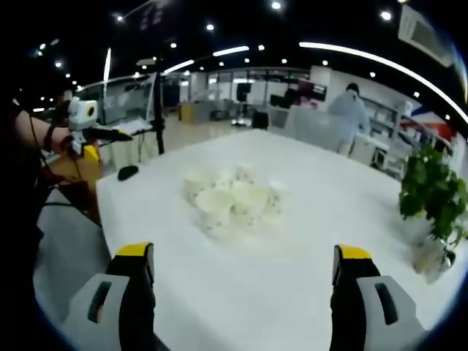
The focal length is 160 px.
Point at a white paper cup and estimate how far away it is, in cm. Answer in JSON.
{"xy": [213, 201], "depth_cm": 29.3}
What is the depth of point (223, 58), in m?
4.426
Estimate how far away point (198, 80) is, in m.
4.918
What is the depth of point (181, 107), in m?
4.653
